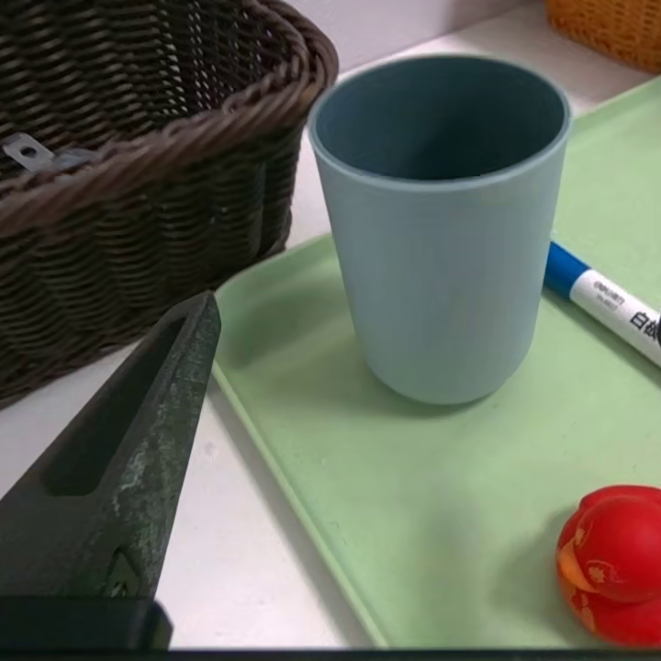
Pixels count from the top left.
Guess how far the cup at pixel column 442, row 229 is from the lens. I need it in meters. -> 0.15 meters from the camera.
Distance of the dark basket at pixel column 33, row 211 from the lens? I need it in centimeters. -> Looks like 17 centimeters.
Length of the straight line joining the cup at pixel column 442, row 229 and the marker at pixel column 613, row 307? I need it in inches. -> It's about 4 inches.
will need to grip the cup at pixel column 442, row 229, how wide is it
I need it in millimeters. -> Roughly 65 millimeters.
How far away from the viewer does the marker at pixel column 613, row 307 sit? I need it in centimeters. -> It's about 23 centimeters away.
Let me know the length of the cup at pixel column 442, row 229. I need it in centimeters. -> I'd guess 12 centimeters.
